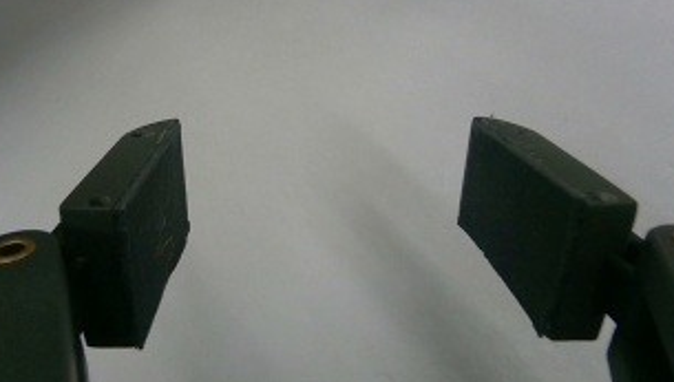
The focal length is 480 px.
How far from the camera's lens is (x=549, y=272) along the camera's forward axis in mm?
83

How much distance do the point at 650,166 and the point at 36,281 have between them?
161 mm

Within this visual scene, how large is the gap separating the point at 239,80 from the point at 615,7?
145 mm

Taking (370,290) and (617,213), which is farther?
(370,290)

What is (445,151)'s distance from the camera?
167 millimetres

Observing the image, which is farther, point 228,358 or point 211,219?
point 211,219

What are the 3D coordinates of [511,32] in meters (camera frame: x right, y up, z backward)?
(0.065, 0.060, -0.184)

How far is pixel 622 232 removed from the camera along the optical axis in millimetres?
76

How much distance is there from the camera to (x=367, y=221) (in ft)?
0.530

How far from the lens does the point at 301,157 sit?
0.584 feet

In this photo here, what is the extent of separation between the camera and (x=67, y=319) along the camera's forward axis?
0.057 meters

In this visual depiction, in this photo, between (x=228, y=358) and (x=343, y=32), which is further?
(x=343, y=32)

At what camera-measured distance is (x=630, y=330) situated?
75 mm

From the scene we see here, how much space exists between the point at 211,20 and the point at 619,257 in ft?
0.659

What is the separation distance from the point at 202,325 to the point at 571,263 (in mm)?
117

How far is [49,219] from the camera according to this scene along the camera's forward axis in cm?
18.9

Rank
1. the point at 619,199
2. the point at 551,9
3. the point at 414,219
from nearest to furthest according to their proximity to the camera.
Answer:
the point at 619,199 → the point at 414,219 → the point at 551,9

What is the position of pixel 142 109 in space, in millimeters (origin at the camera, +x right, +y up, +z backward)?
(-87, 36, -206)

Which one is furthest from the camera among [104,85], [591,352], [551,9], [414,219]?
[104,85]

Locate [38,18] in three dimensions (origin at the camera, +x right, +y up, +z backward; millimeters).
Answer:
(-173, 100, -256)

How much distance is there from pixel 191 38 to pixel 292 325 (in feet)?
0.476

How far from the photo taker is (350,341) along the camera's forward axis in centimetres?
14.6

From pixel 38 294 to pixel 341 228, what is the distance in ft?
0.360
